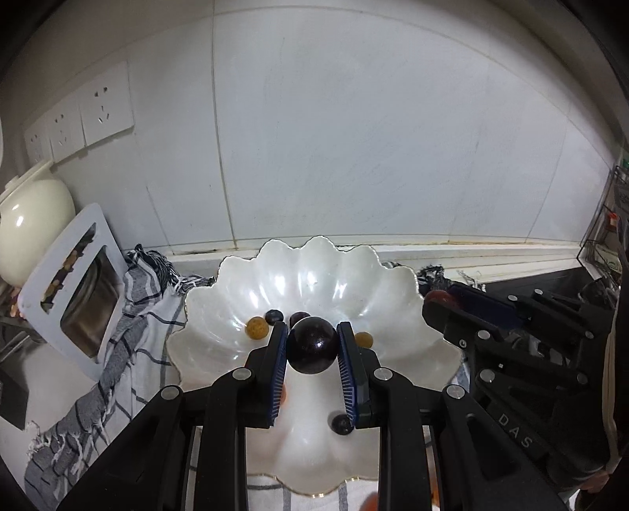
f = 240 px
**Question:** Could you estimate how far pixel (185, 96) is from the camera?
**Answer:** 18.6 centimetres

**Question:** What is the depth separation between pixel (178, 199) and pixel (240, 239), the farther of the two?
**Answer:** 5.6 centimetres

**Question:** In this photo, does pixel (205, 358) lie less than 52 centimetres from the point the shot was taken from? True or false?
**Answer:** true

